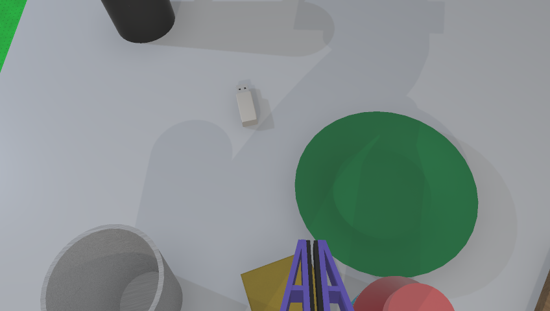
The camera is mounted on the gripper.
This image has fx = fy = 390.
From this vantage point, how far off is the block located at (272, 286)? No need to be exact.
27 centimeters
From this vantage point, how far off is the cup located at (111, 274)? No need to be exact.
28 centimeters
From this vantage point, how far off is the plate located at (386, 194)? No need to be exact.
33 centimeters
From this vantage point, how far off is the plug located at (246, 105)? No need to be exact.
37 centimeters
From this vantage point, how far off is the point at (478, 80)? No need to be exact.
38 centimeters
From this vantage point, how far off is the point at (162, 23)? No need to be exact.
42 centimeters
